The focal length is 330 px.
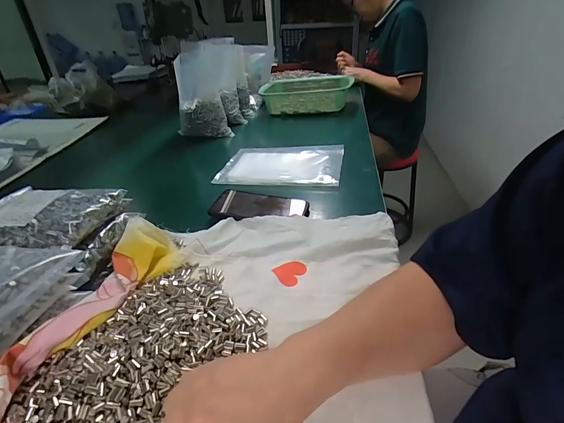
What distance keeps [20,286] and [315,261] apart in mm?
325

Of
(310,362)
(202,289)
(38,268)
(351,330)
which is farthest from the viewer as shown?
(202,289)

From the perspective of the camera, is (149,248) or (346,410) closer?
(346,410)

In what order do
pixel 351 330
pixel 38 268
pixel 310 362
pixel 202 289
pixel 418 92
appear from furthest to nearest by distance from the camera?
pixel 418 92 → pixel 202 289 → pixel 38 268 → pixel 351 330 → pixel 310 362

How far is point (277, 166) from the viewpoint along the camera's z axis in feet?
2.322

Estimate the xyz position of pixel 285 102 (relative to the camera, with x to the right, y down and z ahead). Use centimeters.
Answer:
(1.1, -34.7, 105.5)

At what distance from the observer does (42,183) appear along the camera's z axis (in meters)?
0.899

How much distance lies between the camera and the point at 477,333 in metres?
0.282

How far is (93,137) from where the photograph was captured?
1.051 metres

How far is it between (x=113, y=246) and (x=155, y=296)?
11.6 centimetres

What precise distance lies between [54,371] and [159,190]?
0.703 meters

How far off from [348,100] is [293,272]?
96.1 cm

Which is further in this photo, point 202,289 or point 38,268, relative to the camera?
point 202,289

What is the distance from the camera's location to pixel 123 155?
111.5 cm

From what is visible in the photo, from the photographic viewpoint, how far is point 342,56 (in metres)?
1.301

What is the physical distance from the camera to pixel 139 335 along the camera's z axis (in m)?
0.337

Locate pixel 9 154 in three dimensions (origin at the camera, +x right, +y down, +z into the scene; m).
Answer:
(-0.657, -0.138, 0.799)

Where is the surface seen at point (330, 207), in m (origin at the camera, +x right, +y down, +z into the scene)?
(0.084, -0.007, 0.574)

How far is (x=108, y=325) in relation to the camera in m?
0.359

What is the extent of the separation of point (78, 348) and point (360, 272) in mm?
325

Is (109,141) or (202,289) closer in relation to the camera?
(202,289)

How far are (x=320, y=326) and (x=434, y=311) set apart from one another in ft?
0.335

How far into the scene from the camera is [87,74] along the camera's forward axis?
1209 mm
